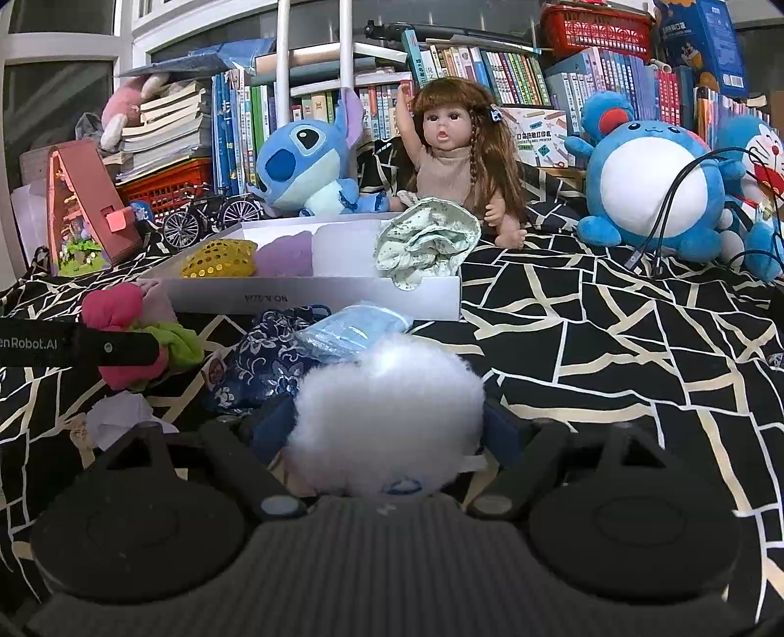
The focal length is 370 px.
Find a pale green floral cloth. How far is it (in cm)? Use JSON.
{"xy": [426, 242], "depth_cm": 26.9}
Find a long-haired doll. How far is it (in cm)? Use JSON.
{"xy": [455, 138], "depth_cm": 41.3}
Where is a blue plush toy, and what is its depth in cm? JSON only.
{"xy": [303, 160], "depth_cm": 43.5}
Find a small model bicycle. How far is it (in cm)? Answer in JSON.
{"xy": [208, 213], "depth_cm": 54.2}
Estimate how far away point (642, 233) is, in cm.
36.0
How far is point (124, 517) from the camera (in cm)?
4.3
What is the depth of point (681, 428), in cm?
13.6
